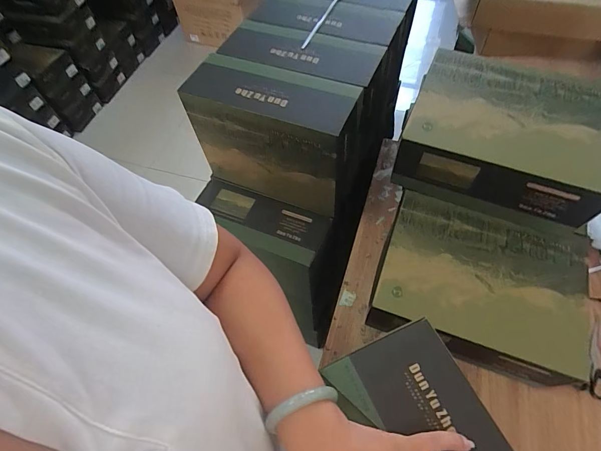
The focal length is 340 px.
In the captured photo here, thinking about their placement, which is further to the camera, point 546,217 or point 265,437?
point 546,217

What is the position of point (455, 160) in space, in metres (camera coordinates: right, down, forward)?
(0.261, -0.109, 0.574)

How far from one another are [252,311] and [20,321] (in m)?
0.196

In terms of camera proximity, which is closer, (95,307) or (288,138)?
(95,307)

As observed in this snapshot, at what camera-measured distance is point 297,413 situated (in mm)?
280

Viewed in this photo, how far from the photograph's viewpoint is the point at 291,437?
277 millimetres

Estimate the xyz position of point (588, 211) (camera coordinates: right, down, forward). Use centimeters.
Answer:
(45.2, -2.2, 53.4)

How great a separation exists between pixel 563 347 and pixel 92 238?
0.635m

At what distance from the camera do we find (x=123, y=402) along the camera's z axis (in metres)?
0.185

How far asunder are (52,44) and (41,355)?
2.426 meters

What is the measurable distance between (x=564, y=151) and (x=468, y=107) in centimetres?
16.5

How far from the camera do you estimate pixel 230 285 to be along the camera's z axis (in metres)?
0.347

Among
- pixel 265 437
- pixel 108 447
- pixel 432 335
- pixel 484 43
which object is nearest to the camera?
pixel 108 447

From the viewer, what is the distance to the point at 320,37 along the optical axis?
70.9 cm

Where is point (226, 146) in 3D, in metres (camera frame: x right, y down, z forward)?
(-0.160, -0.170, 0.733)

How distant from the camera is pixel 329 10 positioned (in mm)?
741

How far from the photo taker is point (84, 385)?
0.574 feet

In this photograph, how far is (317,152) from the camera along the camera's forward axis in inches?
24.16

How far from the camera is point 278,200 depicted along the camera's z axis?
81.3 centimetres

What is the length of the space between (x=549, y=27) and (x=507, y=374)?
96.4 cm

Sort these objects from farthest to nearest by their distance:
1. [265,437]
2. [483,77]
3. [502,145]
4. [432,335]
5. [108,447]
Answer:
1. [483,77]
2. [502,145]
3. [432,335]
4. [265,437]
5. [108,447]

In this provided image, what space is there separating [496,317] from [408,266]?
153 millimetres

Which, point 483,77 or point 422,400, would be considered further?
point 483,77
